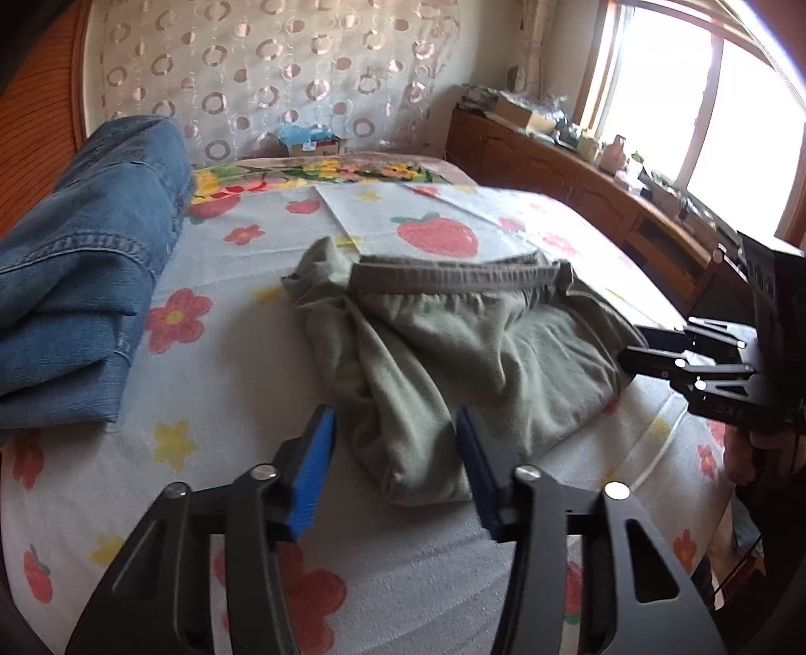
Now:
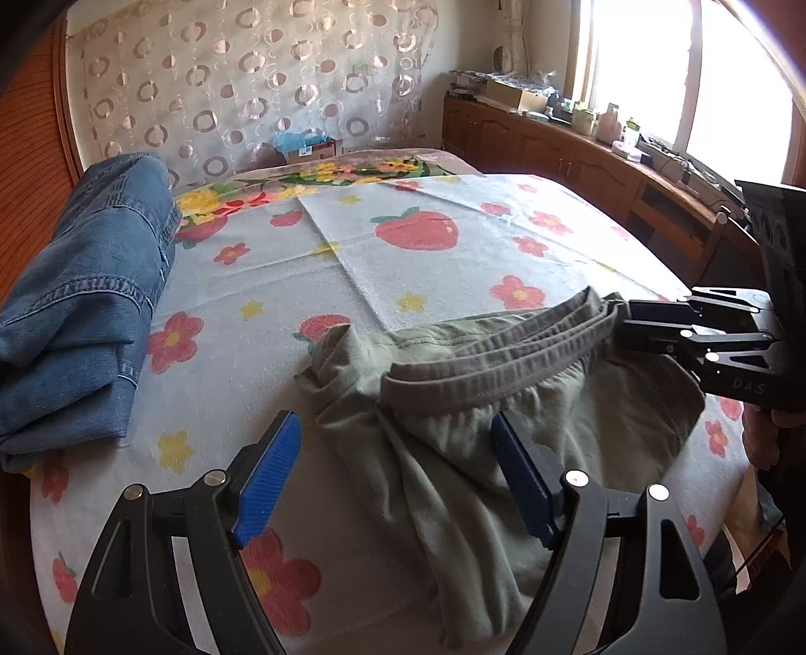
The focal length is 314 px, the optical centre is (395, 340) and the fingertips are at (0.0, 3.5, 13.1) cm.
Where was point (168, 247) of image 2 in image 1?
[179, 217]
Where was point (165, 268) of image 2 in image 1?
[171, 240]
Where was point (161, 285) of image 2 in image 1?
[166, 257]
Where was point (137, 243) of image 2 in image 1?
[152, 205]
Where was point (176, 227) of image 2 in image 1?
[191, 197]
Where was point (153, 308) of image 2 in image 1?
[155, 281]
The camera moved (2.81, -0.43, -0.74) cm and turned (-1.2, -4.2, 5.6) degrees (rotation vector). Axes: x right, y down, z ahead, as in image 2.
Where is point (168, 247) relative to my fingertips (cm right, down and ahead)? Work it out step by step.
In image 1: (179, 217)
Lens distortion: too large to triangulate
Depth by eye ≈ 19.1 cm
Right of the camera ≈ -17.9 cm
Down from the camera ≈ -7.4 cm
Offset = (right, down, depth) - fingertips = (-17.9, -7.4, 19.1) - (0.0, 3.5, 13.1) = (-17.9, -10.9, 6.0) cm
Would closing now pinch that exact spot? no
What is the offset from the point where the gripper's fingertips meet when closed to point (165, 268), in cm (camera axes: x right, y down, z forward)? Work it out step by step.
In image 1: (171, 240)
Lens distortion: too large to triangulate
Depth by eye ≈ 20.5 cm
Right of the camera ≈ -19.2 cm
Down from the camera ≈ -6.0 cm
Offset = (right, down, depth) - fingertips = (-19.2, -6.0, 20.5) - (0.0, 3.5, 13.1) = (-19.2, -9.5, 7.4) cm
Would closing now pinch that exact spot? no
